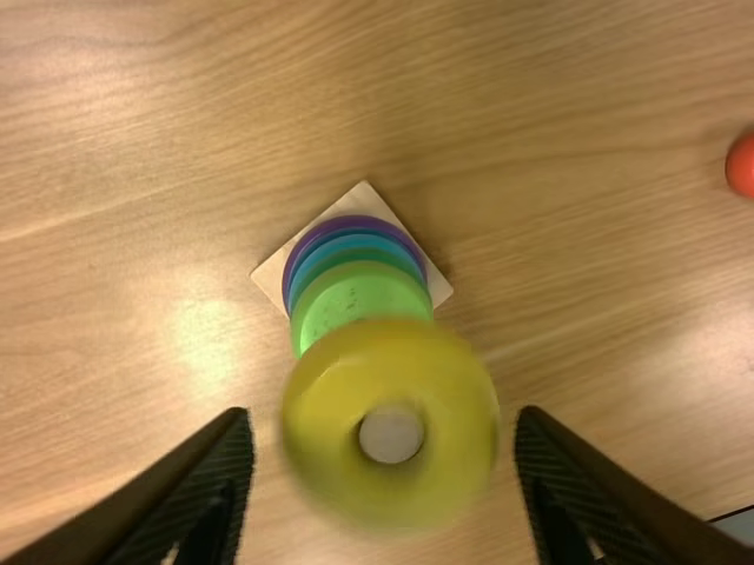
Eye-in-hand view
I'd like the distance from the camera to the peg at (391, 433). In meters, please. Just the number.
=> 0.100
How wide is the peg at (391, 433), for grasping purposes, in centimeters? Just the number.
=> 1.4
